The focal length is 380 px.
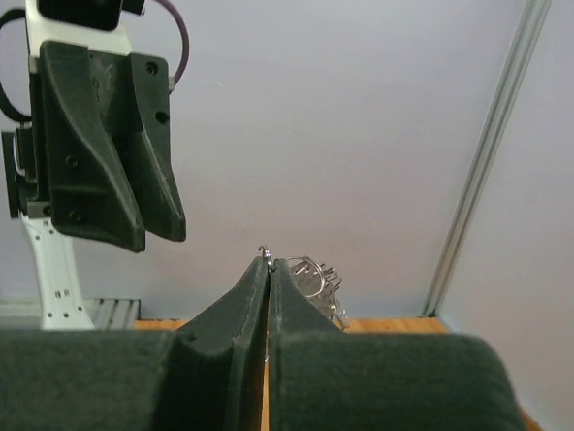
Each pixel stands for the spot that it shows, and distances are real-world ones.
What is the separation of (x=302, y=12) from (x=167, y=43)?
0.243m

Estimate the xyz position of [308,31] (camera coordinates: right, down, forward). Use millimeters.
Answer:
(40, -333, 682)

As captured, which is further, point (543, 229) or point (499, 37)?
point (499, 37)

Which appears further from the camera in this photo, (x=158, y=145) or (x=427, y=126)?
(x=427, y=126)

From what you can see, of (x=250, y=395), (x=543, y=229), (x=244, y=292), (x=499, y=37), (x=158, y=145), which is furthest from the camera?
(x=499, y=37)

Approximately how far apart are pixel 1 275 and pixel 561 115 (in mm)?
1105

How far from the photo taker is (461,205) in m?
0.891

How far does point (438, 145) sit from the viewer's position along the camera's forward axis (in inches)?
32.51

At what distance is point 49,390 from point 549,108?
88.2 cm

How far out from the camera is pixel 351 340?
3.3cm

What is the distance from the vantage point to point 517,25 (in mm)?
760

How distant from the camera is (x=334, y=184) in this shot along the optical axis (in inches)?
31.87

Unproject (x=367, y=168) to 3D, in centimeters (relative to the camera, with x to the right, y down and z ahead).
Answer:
(17.4, -10.1, 81.2)

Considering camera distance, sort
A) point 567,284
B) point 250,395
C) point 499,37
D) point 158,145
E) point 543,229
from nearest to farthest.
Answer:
point 250,395 → point 158,145 → point 567,284 → point 543,229 → point 499,37

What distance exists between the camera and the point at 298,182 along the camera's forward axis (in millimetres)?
790

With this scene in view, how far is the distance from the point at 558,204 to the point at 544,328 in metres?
0.229

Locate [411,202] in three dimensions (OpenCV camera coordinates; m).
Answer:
(0.287, -0.030, 0.867)

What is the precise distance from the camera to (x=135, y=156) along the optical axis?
20.5cm

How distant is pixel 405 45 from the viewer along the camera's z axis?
28.67 inches

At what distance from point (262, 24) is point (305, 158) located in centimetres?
25.9

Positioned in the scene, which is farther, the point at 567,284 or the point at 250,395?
the point at 567,284

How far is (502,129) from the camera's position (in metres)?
0.812

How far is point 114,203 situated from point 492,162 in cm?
86.0
